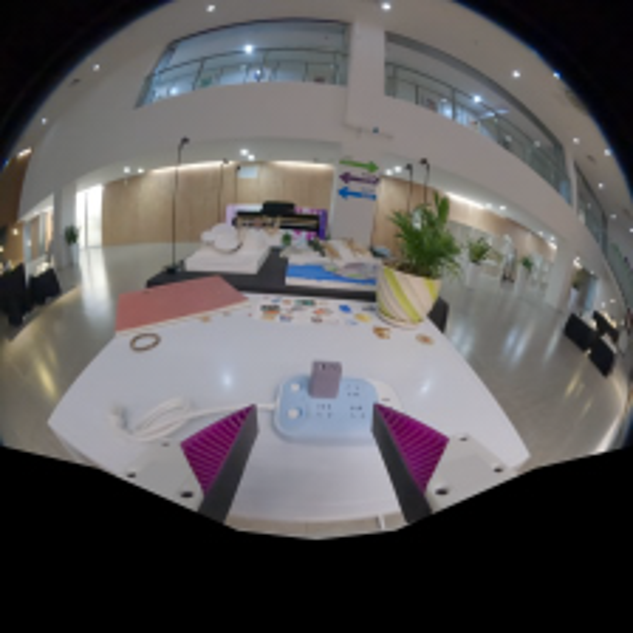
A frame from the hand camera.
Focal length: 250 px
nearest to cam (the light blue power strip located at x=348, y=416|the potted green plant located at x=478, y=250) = the light blue power strip
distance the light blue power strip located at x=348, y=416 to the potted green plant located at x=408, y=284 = 14.8 in
